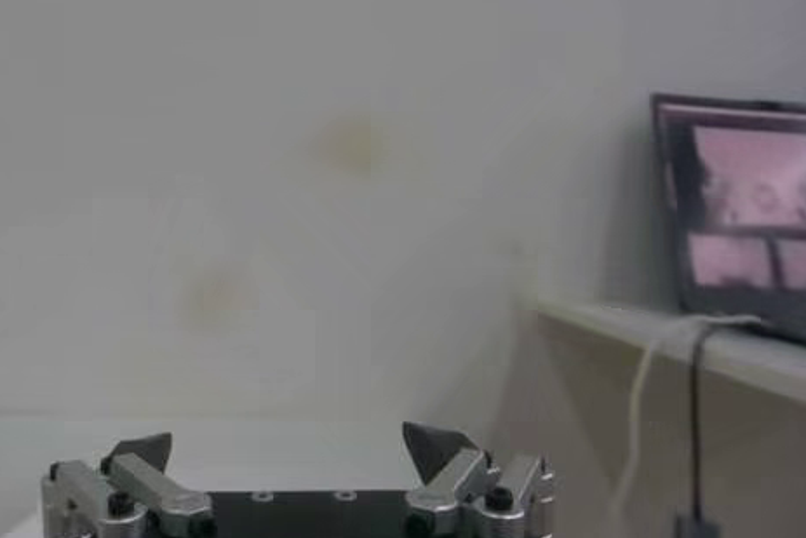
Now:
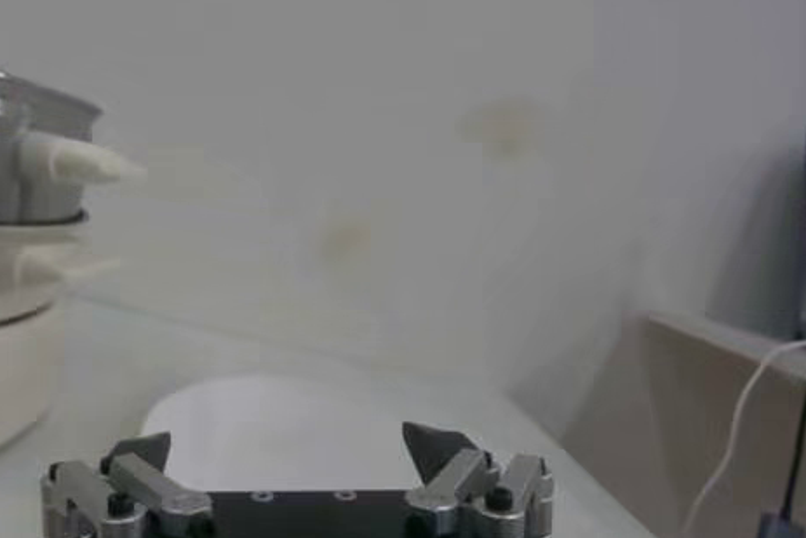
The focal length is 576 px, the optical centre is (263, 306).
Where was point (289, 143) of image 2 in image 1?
[133, 203]
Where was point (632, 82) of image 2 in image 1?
[473, 81]
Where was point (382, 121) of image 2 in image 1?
[227, 162]
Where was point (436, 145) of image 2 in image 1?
[289, 177]
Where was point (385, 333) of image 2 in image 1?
[278, 383]
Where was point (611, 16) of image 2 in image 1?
[438, 19]
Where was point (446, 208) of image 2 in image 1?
[314, 240]
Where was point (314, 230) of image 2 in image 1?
[179, 290]
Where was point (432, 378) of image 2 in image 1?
[337, 420]
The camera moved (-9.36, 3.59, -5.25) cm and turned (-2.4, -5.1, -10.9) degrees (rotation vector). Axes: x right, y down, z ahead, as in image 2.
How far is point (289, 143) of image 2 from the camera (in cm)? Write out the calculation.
Same point in image 1: (133, 203)
Lens distortion: small
Corrected for the turn = (133, 203) rotated by (2.4, 5.1, 10.9) degrees = (209, 162)
Disparity in x = 209 - 289 = -80 px
Pixels from centre = 209 - 263 = -54 px
Depth = (focal length * move right - pixels from centre * move ahead) / disparity = (576 * (-9.36) - (-54) * (-5.25)) / (-80) = (-5391.36 - 283.5) / (-80) = -5674.86 / (-80) = 70.9 cm
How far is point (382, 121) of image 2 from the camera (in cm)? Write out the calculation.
Same point in image 1: (227, 162)
Lens distortion: small
Corrected for the turn = (227, 162) rotated by (2.4, 5.1, 10.9) degrees = (308, 137)
Disparity in x = 308 - 382 = -74 px
Pixels from centre = 308 - 263 = 45 px
Depth = (focal length * move right - pixels from centre * move ahead) / disparity = (576 * (-9.36) - 45 * (-5.25)) / (-74) = (-5391.36 - (-236.25)) / (-74) = -5155.11 / (-74) = 69.7 cm
